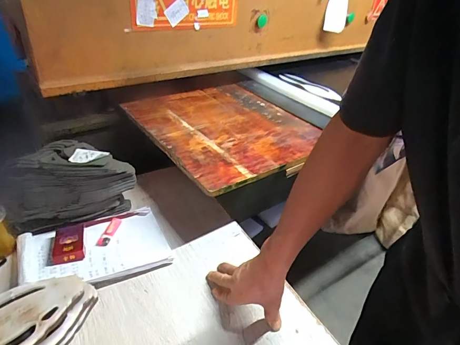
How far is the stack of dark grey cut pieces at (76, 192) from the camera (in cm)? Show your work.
Endpoints: (0, 200), (134, 168)
Physical size ≈ 31.7 cm
Size in the image = √((134 − 0)² + (200 − 168)²) = 138 px
Focal length ≈ 320 px
Distance from the camera = focal length × physical size / size in the image = 320 × 31.7 / 138 = 73.5 cm
